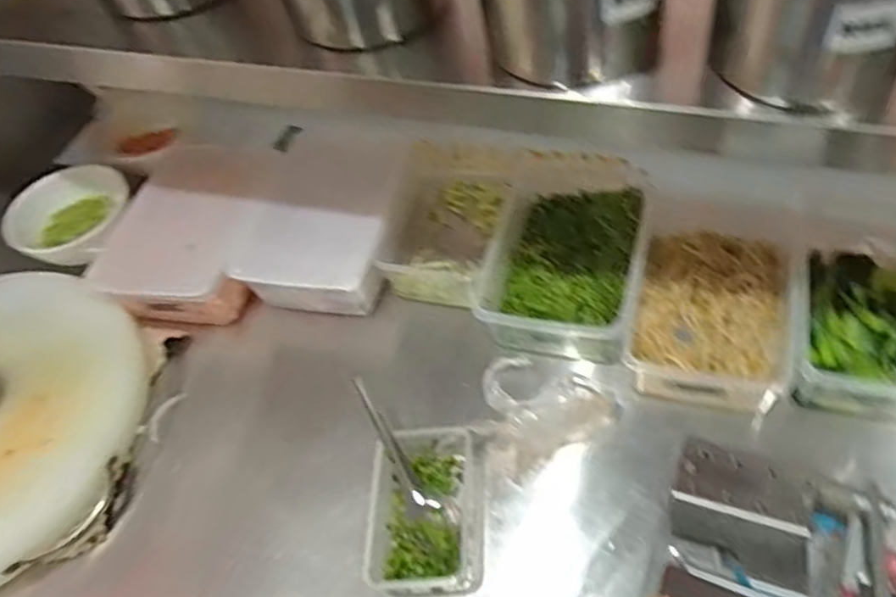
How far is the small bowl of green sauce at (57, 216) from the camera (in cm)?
80.7
